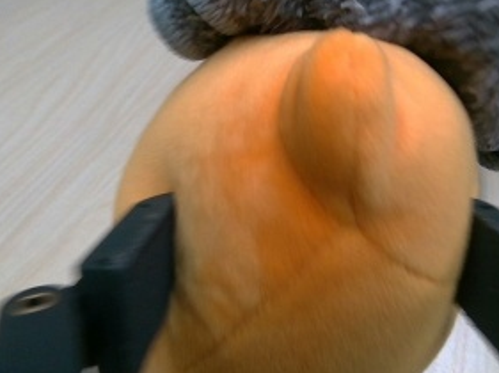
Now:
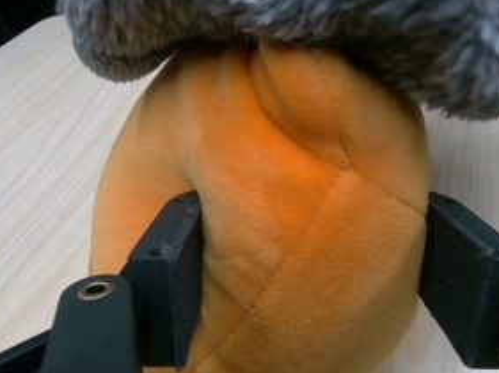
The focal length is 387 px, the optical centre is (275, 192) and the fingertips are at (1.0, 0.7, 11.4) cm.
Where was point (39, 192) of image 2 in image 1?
[33, 156]
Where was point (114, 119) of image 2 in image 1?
[113, 89]
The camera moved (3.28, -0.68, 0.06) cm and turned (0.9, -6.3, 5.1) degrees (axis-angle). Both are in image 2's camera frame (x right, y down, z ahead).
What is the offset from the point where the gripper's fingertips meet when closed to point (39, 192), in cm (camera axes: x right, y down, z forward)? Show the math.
In image 1: (33, 156)
Lens distortion: small
With the camera's turn undone = (33, 156) rotated by (-0.9, 6.3, -5.1) degrees = (87, 183)
Parallax in x = 87 − 39 = 48 px
Pixels from centre = 87 − 275 = -188 px
Depth = (focal length × move right − pixels from centre × move ahead) / parallax = (387 × 3.28 − (-188) × 0.06) / 48 = (1269.36 − (-11.28)) / 48 = 1280.64 / 48 = 26.7 cm
Right of the camera = (x − centre x) × depth / focal length = (39 − 275) × 26.7 / 387 = -16.3 cm
Down from the camera = (y − centre y) × depth / focal length = (192 − 192) × 26.7 / 387 = 0.0 cm
Offset = (right, down, depth) − fingertips = (-16.3, 0.0, 26.7) − (1.0, 0.7, 11.4) = (-17.3, -0.7, 15.3) cm
Would closing now pinch that exact spot? no
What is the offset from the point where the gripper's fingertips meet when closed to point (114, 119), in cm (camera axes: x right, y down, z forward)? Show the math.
In image 1: (113, 89)
Lens distortion: small
With the camera's turn undone = (113, 89) rotated by (-0.9, 6.3, -5.1) degrees = (154, 112)
Parallax in x = 154 − 114 = 40 px
Pixels from centre = 154 − 275 = -121 px
Depth = (focal length × move right − pixels from centre × move ahead) / parallax = (387 × 3.28 − (-121) × 0.06) / 40 = (1269.36 − (-7.26)) / 40 = 1276.62 / 40 = 31.9 cm
Right of the camera = (x − centre x) × depth / focal length = (114 − 275) × 31.9 / 387 = -13.3 cm
Down from the camera = (y − centre y) × depth / focal length = (119 − 192) × 31.9 / 387 = -6.0 cm
Offset = (right, down, depth) − fingertips = (-13.3, -6.0, 31.9) − (1.0, 0.7, 11.4) = (-14.3, -6.7, 20.5) cm
Would closing now pinch that exact spot? no
